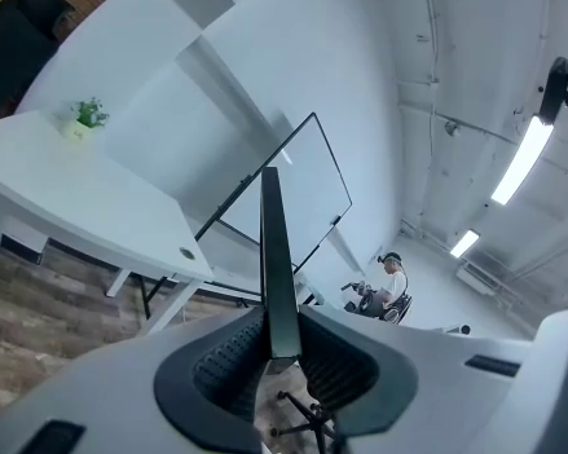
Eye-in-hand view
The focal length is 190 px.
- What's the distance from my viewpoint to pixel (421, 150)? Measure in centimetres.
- Roughly 236.6 centimetres from the viewpoint.
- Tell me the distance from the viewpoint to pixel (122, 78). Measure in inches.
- 20.9 inches.
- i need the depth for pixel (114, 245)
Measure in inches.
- The camera is 14.8 inches from pixel (114, 245).
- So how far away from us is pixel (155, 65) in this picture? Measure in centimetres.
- About 58.6 centimetres.
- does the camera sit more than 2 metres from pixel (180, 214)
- no
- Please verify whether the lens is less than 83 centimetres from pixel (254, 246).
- no
